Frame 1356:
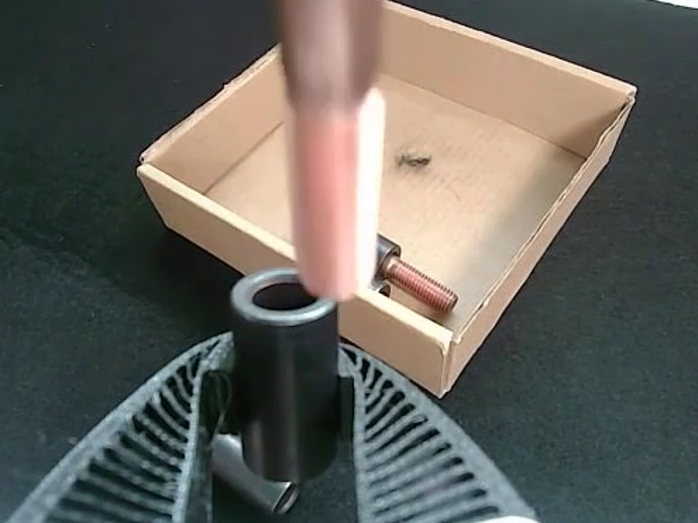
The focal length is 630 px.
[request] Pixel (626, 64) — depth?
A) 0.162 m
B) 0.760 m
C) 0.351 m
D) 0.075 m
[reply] C)
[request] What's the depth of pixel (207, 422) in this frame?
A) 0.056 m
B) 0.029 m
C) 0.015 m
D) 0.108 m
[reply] D)
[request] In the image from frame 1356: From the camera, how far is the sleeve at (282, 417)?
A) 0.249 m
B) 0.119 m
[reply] B)
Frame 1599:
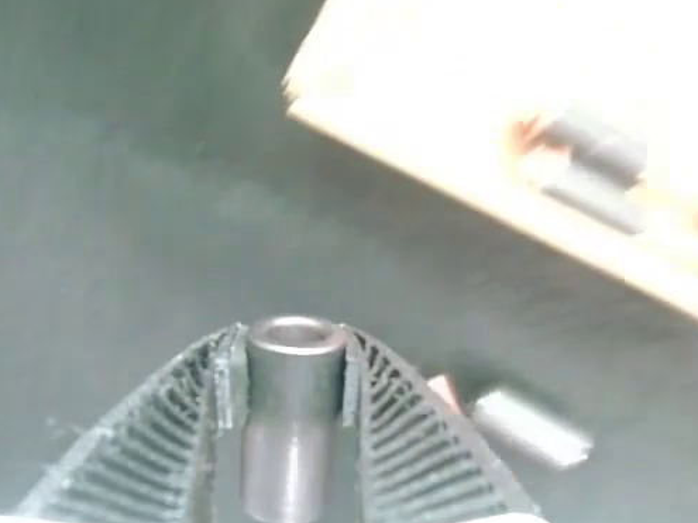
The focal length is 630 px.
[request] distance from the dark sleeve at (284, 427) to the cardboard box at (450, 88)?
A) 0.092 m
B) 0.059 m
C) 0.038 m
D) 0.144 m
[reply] D)
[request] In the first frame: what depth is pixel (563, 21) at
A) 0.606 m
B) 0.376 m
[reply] B)
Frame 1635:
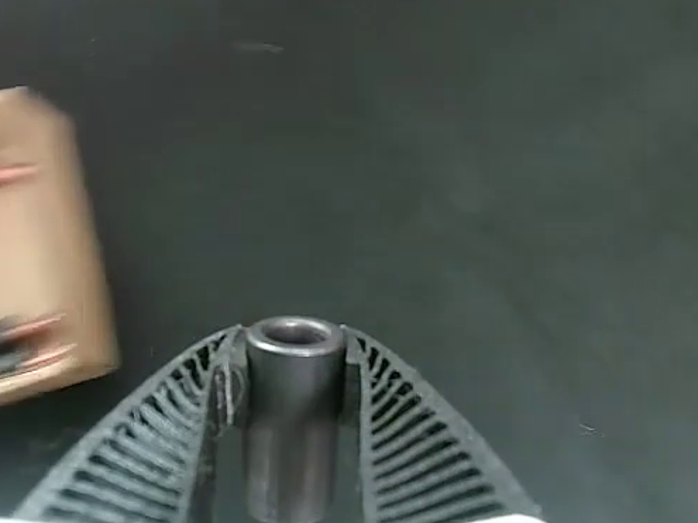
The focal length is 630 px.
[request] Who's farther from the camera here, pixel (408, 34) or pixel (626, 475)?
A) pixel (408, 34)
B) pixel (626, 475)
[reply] A)
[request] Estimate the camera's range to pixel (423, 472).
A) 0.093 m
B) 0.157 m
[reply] A)
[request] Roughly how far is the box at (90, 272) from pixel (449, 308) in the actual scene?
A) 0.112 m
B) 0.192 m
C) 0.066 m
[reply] B)
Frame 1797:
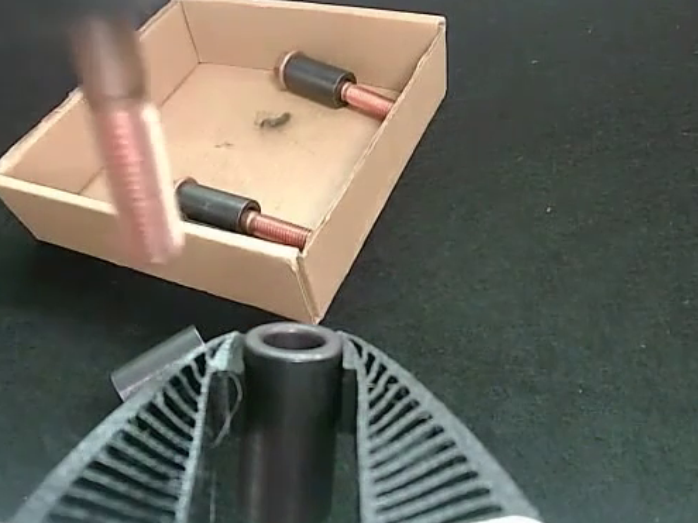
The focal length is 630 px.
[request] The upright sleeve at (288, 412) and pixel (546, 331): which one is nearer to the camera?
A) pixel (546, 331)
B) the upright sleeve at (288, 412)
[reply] B)
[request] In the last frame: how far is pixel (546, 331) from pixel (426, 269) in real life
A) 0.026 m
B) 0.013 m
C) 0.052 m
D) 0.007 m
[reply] C)
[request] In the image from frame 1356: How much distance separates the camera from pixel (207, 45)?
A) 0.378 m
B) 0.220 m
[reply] A)
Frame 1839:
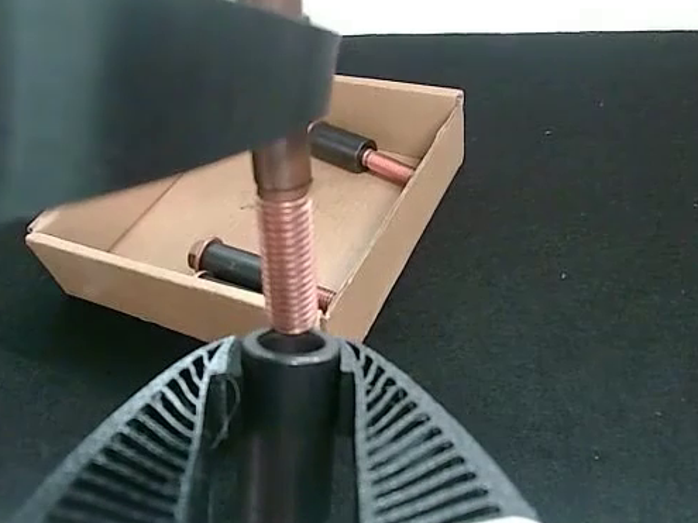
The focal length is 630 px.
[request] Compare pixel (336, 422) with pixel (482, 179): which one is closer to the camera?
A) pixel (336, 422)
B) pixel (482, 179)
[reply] A)
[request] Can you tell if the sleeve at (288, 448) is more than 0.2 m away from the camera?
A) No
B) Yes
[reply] A)
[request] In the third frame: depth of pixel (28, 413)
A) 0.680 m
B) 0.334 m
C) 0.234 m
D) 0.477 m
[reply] B)
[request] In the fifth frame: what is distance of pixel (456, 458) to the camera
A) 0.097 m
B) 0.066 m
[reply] A)
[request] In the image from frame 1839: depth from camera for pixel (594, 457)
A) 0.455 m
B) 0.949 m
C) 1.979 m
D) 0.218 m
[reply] D)
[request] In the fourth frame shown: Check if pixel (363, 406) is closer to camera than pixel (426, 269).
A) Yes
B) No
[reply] A)
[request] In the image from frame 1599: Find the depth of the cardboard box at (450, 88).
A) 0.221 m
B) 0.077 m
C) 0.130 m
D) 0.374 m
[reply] A)
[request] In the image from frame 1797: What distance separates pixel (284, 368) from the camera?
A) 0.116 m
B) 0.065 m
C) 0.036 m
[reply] A)
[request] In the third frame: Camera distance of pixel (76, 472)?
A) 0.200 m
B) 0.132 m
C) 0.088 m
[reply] C)
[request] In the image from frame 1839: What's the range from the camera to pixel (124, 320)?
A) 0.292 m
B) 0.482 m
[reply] A)
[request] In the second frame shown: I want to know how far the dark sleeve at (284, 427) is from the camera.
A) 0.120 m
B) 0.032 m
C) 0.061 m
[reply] A)
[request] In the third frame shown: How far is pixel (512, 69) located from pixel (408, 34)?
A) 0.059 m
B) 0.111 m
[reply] A)
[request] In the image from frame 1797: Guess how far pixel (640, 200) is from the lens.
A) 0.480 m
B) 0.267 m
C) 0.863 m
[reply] B)
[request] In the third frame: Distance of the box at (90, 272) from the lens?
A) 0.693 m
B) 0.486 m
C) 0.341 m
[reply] C)
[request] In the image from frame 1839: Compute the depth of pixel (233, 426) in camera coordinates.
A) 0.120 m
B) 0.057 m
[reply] A)
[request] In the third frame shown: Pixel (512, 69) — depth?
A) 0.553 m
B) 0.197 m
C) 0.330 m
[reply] C)
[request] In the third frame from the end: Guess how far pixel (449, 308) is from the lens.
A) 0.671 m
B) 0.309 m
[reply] B)
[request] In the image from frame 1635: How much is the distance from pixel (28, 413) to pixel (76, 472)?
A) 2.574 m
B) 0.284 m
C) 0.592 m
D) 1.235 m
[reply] B)
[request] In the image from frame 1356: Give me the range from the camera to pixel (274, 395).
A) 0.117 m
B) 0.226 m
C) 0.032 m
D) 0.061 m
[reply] A)
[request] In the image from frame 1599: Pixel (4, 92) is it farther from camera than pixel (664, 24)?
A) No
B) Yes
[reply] B)
